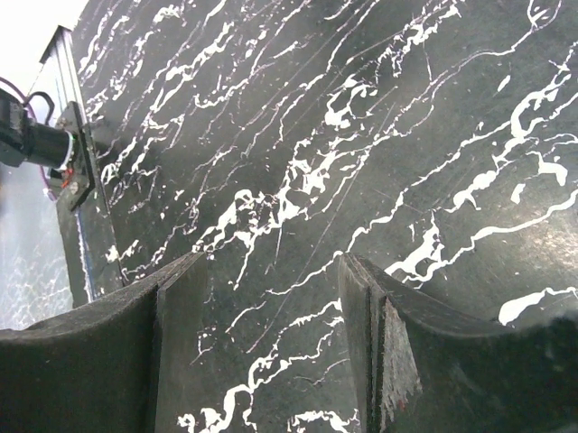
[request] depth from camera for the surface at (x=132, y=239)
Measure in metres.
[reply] 0.430 metres
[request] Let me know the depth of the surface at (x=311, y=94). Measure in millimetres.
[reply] 301 millimetres
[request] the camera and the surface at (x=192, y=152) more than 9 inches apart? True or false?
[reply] true
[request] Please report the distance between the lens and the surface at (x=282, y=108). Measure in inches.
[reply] 12.5 inches
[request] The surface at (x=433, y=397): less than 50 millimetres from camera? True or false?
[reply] false
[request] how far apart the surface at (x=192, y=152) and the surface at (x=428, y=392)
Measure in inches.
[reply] 14.2 inches
